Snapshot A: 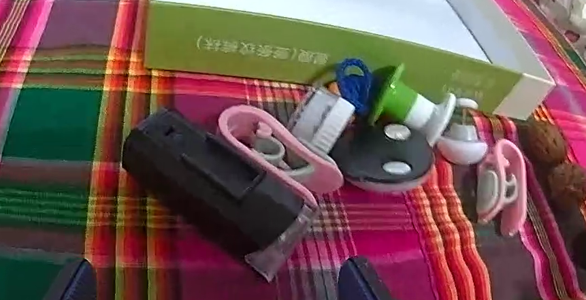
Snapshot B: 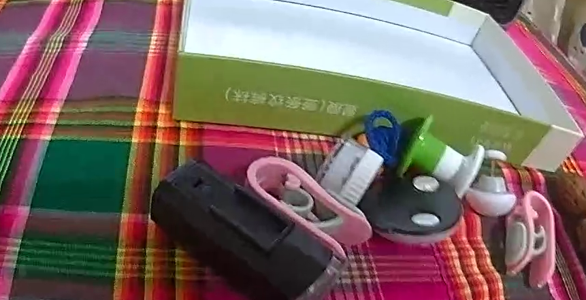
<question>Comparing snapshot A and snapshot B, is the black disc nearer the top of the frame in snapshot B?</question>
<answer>No</answer>
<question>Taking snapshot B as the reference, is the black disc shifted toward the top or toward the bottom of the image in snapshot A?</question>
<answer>Toward the top</answer>
